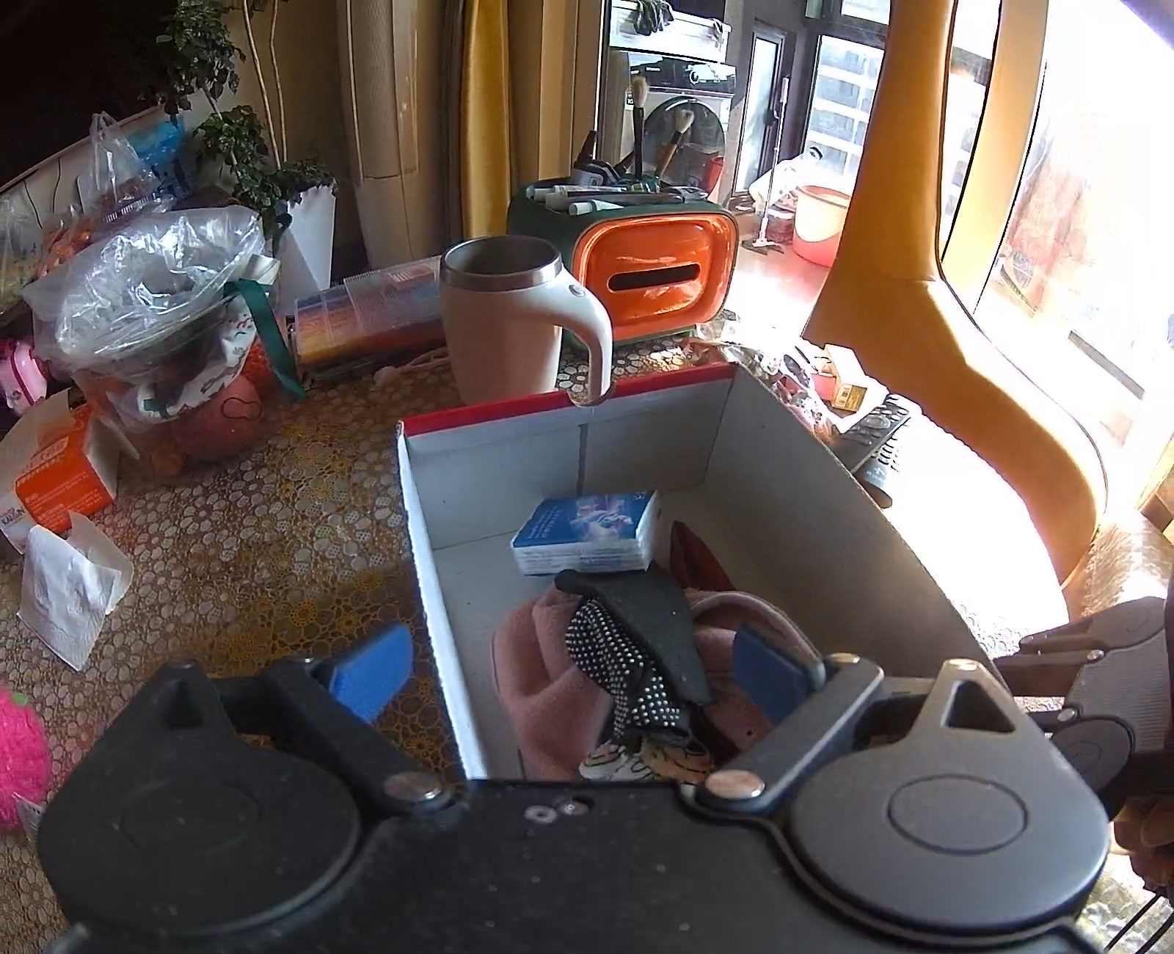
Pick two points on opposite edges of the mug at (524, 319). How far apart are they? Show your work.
True size: about 12.1 cm
Edge pixels: (442, 320), (610, 319)
Apparent size = sqrt((610 - 442)^2 + (320 - 319)^2) = 168 px
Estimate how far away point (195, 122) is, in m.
1.016
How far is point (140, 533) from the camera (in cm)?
33.9
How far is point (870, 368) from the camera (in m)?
0.806
